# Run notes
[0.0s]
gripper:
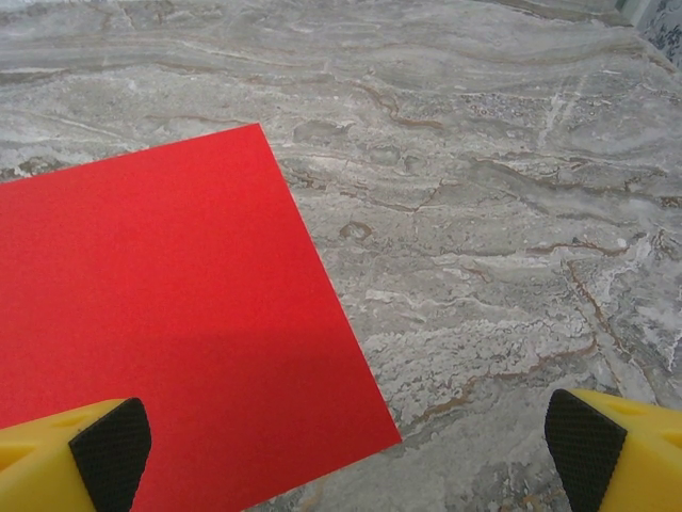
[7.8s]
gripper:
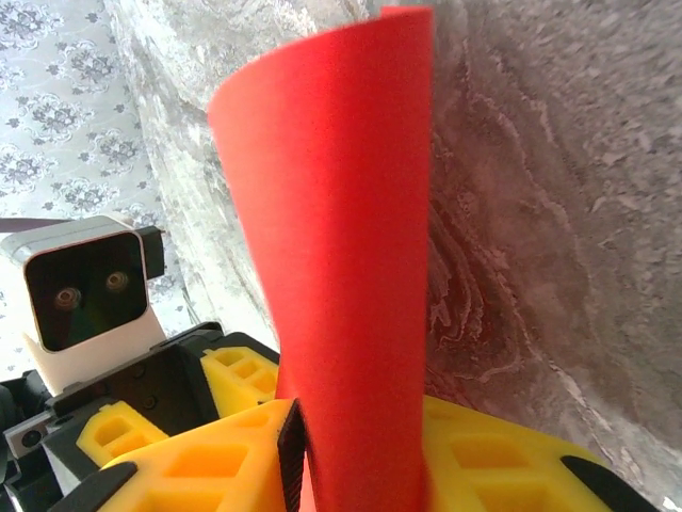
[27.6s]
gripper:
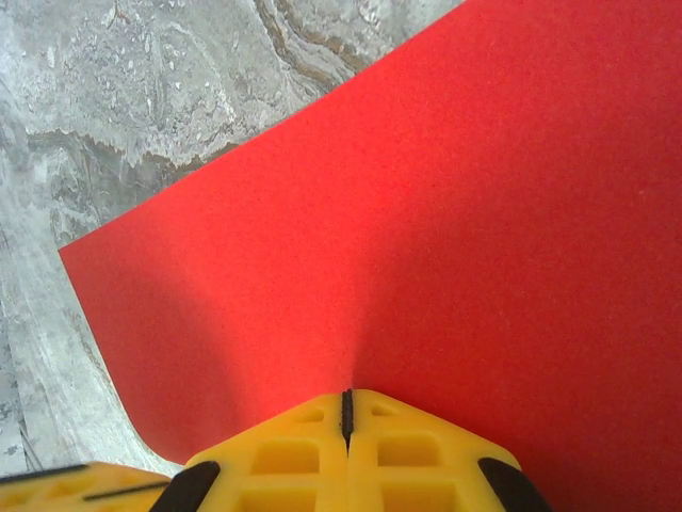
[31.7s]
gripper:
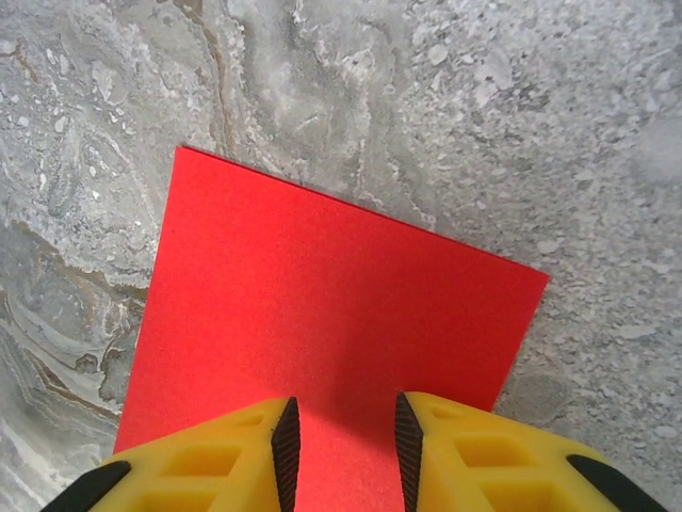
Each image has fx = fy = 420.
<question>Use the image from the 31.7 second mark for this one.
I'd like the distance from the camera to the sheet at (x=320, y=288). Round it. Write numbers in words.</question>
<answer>Ten centimetres.</answer>
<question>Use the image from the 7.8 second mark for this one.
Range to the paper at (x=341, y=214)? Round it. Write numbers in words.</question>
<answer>Five centimetres.</answer>
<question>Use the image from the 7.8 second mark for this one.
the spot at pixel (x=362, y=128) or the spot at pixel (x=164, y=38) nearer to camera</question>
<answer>The spot at pixel (x=362, y=128).</answer>
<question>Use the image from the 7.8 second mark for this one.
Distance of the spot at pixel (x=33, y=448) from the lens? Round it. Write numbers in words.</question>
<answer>Fifteen centimetres.</answer>
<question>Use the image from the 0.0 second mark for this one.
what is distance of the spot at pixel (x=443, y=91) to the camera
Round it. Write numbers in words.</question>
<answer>Twenty-seven centimetres.</answer>
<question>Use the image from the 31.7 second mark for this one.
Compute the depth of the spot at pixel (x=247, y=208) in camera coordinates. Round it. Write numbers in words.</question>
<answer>Ten centimetres.</answer>
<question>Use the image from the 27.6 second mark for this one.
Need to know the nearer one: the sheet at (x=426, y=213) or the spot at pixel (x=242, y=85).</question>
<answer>The sheet at (x=426, y=213).</answer>
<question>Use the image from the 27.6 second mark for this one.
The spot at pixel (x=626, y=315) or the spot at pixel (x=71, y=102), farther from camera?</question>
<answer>The spot at pixel (x=71, y=102).</answer>
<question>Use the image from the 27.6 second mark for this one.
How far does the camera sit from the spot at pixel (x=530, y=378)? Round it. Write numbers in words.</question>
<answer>Seven centimetres.</answer>
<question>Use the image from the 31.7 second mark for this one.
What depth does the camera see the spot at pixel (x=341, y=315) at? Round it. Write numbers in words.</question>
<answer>Ten centimetres.</answer>
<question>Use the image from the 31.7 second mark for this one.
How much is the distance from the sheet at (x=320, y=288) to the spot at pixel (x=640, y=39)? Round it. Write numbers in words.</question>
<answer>Eight centimetres.</answer>
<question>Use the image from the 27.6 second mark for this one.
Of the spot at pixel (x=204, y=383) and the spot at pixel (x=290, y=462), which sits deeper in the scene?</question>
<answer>The spot at pixel (x=204, y=383).</answer>
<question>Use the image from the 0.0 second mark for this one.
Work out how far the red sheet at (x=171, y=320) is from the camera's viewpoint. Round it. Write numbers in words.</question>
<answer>Seventeen centimetres.</answer>
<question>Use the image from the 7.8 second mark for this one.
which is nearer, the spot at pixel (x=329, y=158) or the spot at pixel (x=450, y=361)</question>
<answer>The spot at pixel (x=329, y=158).</answer>
